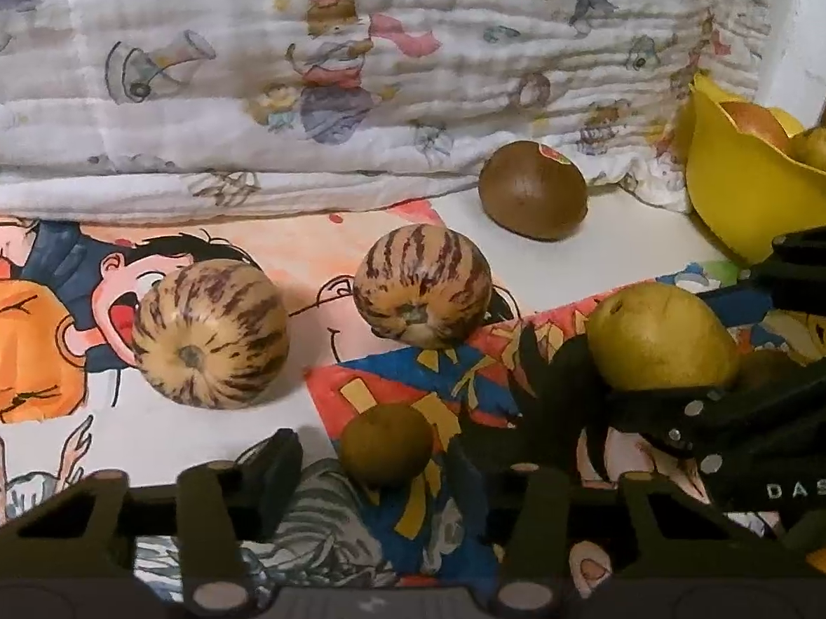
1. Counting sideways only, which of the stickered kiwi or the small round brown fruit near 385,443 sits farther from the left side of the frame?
The stickered kiwi
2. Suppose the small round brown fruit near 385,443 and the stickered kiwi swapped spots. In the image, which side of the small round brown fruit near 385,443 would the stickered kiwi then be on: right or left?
Left
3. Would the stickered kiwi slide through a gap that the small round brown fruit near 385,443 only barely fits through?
No
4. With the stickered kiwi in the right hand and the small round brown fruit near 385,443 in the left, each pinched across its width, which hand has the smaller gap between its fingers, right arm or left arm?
Left arm
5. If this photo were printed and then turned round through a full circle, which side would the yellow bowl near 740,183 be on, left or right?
Right
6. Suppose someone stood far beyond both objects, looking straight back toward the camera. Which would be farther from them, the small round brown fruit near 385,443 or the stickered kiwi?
The small round brown fruit
